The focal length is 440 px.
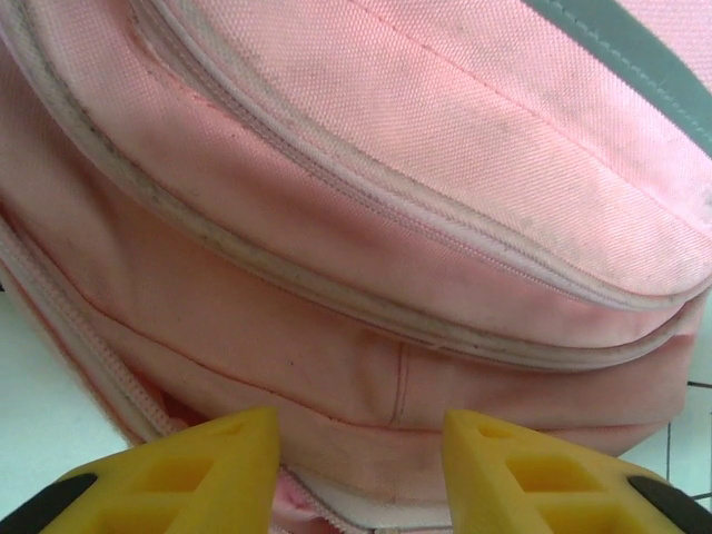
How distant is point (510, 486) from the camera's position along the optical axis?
0.062 m

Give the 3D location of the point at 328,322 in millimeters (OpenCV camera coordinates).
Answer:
(-7, 15, 125)

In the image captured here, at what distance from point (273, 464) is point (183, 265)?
0.179 feet

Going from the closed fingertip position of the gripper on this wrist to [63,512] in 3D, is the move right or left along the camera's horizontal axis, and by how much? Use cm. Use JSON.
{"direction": "left", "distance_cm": 3.9}

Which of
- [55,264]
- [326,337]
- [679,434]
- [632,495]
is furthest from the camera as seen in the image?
[679,434]

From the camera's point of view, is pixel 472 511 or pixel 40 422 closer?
pixel 472 511

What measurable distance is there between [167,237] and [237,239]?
0.019 meters

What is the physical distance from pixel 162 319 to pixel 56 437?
2.28 inches

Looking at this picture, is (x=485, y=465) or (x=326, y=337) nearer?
(x=485, y=465)

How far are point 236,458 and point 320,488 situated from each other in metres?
0.058

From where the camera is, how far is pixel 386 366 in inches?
5.10

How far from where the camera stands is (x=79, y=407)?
0.133m

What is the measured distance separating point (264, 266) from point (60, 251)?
1.87 inches

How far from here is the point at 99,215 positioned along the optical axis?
104 mm

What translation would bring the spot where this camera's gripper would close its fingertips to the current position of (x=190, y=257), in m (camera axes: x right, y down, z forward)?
(-0.044, -0.037, 0.020)

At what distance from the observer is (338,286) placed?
118 mm

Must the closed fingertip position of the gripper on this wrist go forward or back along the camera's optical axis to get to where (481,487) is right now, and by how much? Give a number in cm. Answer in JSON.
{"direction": "back", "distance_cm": 2.4}

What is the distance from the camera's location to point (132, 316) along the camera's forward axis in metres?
0.109

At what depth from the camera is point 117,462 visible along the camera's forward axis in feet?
0.222

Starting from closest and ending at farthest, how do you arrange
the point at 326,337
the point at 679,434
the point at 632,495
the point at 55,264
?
the point at 632,495 → the point at 55,264 → the point at 326,337 → the point at 679,434

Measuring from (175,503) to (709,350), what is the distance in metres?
0.522

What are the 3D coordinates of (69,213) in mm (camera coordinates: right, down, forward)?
(-66, -13, 101)

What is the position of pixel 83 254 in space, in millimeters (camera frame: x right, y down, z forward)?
(-64, -4, 104)

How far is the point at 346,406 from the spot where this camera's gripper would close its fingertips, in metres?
0.032

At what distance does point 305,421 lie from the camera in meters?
0.120

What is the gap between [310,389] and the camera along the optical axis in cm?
12.2

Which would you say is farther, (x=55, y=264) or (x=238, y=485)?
(x=55, y=264)
